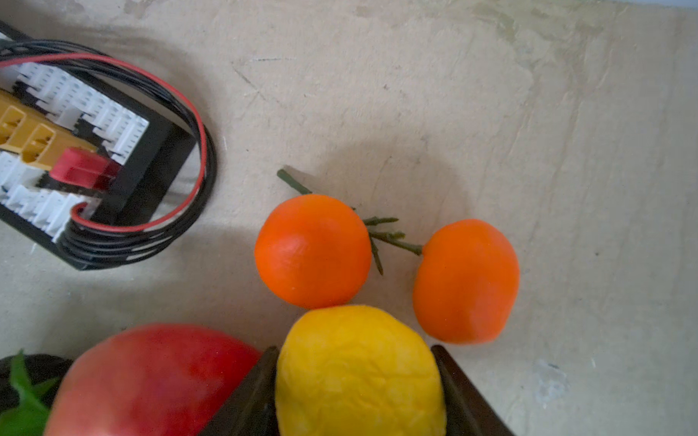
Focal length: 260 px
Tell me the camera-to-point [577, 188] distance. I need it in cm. approx. 12.4 centimetres
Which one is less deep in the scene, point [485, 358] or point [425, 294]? point [425, 294]
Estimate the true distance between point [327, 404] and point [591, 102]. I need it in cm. approx. 17.3 centimetres
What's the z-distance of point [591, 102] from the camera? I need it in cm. approx. 12.8 centimetres
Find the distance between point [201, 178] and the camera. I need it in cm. approx. 11.3 centimetres
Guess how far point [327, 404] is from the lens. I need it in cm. approx. 6.2 centimetres
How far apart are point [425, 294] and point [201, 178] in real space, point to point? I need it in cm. approx. 10.3 centimetres
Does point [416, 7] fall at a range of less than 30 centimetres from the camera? yes
